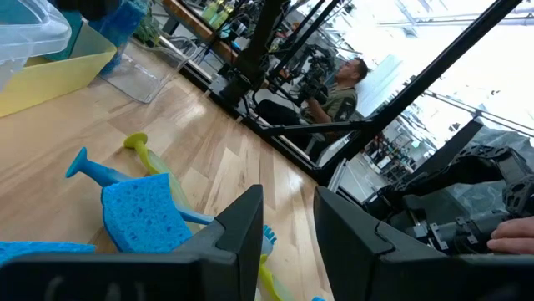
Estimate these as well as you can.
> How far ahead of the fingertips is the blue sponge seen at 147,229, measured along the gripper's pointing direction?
10.3 centimeters or so.
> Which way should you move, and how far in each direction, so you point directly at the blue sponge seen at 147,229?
Shift it 11.8 centimeters left and 9.0 centimeters down.
